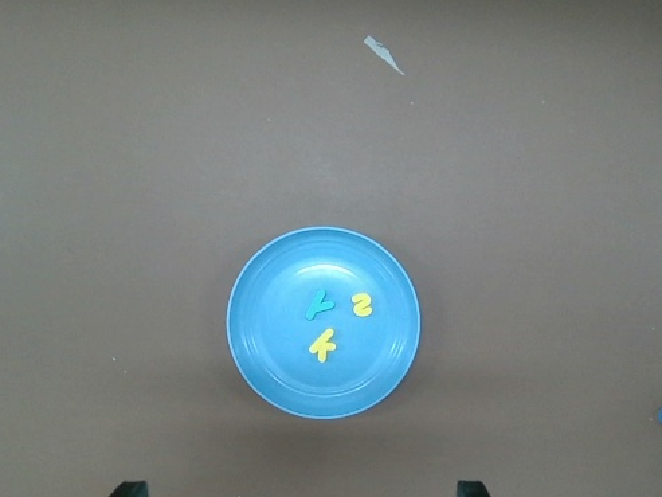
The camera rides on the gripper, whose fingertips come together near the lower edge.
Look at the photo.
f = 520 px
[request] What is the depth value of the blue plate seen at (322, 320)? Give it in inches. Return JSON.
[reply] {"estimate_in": 21.5}
